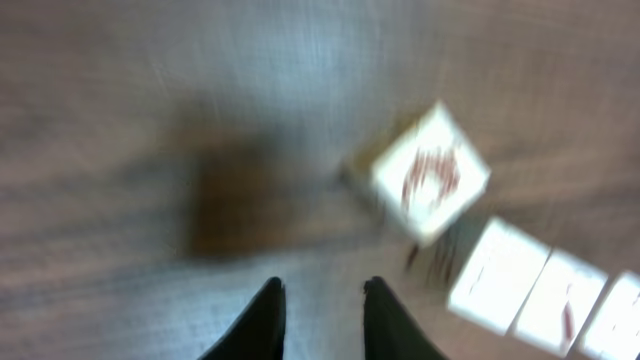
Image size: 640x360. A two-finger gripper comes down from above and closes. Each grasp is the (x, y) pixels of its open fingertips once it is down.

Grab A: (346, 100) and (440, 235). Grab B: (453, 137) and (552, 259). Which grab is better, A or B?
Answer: A

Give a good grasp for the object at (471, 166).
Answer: [[325, 247], [476, 113]]

